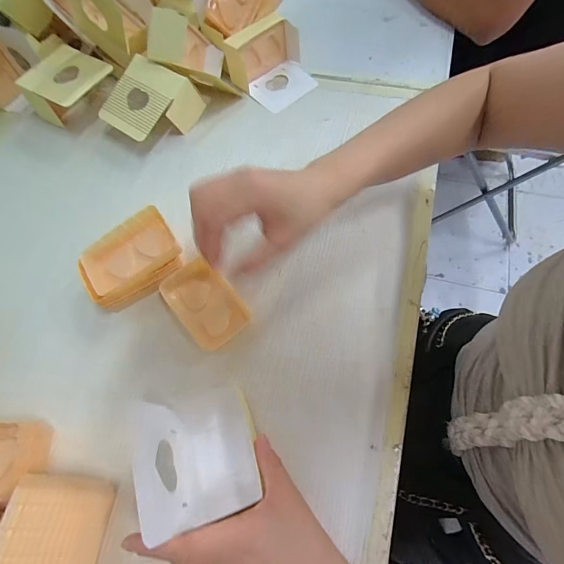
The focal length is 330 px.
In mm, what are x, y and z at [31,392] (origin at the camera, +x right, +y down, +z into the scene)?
(-277, 122, 359)

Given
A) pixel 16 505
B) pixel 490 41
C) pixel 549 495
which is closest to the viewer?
pixel 549 495

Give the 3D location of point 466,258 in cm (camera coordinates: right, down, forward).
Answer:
(66.2, -8.1, 120.2)

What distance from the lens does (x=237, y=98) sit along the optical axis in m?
0.530

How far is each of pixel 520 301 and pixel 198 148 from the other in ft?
1.397

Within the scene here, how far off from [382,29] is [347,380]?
1.913 ft

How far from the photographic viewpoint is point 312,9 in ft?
1.991

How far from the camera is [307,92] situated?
0.522m

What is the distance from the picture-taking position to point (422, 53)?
1.767 feet

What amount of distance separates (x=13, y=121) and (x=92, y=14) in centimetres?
21.1

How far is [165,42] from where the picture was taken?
0.443 m

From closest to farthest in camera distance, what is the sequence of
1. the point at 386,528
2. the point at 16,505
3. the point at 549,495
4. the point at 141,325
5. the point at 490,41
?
the point at 549,495, the point at 16,505, the point at 386,528, the point at 141,325, the point at 490,41

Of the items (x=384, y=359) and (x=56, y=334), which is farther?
(x=56, y=334)

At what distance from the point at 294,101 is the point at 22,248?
0.446 metres

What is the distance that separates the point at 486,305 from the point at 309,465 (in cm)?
105.1

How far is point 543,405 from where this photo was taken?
206 mm

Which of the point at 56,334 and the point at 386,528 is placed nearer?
the point at 386,528

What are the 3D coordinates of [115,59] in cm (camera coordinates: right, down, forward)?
(-25.3, -33.7, 51.2)

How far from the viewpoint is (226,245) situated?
0.871 feet

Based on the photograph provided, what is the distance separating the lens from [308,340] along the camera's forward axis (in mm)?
361

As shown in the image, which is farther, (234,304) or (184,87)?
(184,87)

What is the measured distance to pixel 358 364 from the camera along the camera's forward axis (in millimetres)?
348
